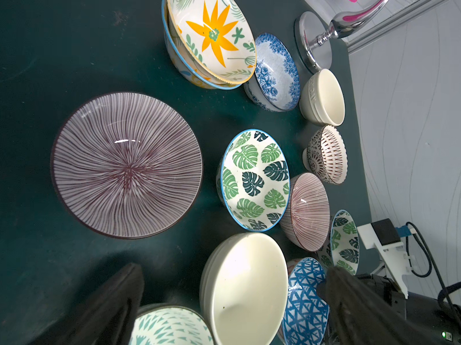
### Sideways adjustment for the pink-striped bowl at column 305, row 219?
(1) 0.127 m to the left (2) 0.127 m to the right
(2)

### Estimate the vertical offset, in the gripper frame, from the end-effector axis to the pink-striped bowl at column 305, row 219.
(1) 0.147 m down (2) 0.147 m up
(1)

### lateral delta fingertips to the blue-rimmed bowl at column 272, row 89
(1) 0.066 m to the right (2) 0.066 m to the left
(1)

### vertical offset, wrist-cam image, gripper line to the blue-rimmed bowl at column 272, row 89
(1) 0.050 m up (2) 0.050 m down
(1)

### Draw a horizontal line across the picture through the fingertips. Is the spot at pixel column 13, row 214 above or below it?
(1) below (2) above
(2)

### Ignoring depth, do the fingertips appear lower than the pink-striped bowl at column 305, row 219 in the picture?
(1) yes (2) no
(1)

